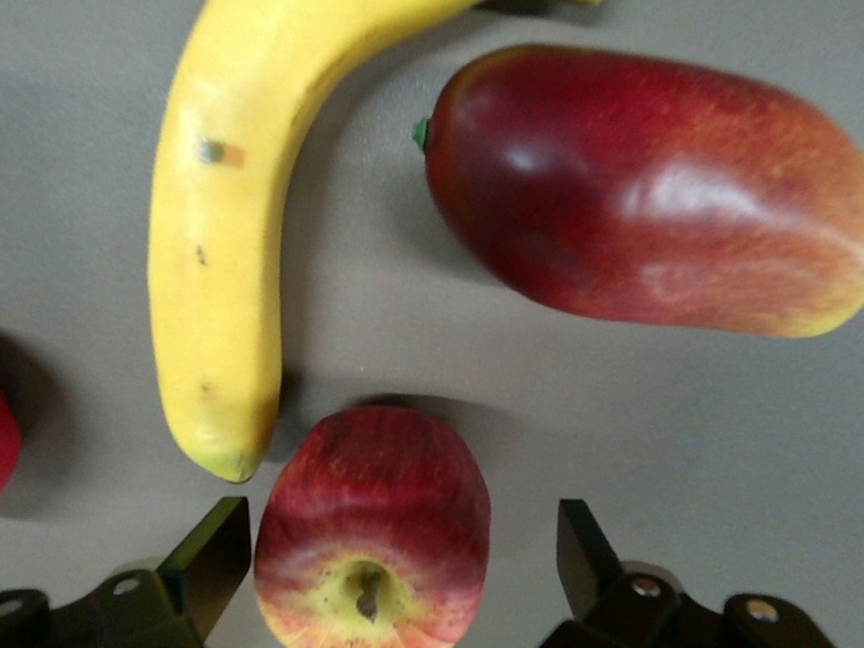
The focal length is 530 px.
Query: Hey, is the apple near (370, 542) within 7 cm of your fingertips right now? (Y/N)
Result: Y.
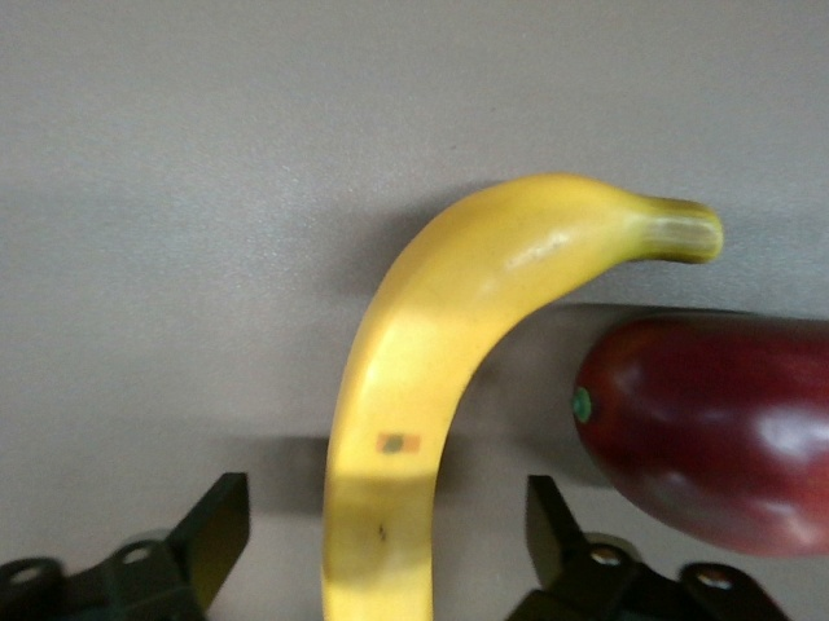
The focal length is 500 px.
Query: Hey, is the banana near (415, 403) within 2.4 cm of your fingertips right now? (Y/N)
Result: N.
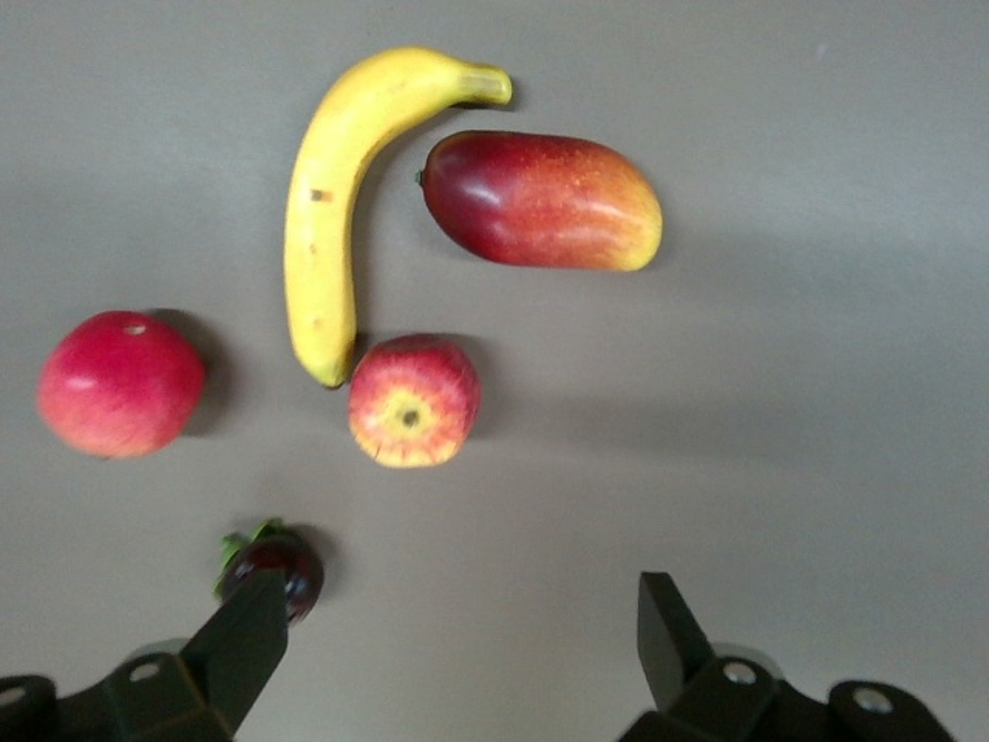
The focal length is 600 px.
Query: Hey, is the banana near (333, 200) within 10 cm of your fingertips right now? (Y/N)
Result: N.
